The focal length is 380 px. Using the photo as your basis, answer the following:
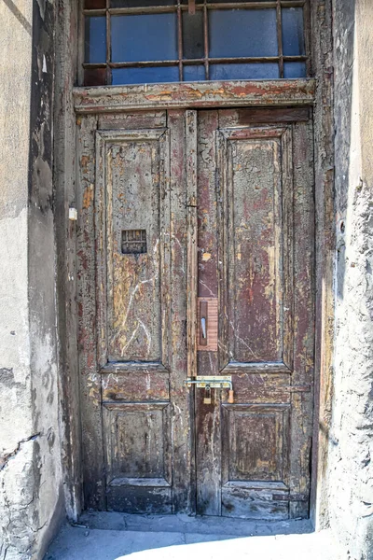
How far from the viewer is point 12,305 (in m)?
2.06

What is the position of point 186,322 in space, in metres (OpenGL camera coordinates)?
(0.00, -0.27, -2.43)

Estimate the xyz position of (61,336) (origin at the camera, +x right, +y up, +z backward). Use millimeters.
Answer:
(-770, -346, -2346)

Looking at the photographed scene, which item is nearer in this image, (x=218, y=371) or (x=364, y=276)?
(x=364, y=276)

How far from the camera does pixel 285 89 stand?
91.4 inches

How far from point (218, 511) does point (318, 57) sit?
9.51ft

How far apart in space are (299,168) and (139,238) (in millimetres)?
1099

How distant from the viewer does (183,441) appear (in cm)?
247

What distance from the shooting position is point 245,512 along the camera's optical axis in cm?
248

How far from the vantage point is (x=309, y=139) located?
238cm

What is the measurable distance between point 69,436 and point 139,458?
0.48 metres

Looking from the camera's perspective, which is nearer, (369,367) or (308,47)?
(369,367)

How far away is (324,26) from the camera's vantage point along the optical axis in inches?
89.2

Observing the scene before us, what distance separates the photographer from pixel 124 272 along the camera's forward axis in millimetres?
2453

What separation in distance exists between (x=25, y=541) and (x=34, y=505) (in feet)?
0.63

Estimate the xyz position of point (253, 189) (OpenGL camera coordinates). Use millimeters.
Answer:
(420, 572, -2406)

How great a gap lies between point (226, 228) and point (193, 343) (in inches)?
29.7

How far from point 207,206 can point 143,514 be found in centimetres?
205

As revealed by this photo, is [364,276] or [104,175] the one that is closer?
[364,276]

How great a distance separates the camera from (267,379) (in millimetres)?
2432

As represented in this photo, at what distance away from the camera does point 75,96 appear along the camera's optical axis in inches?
94.7
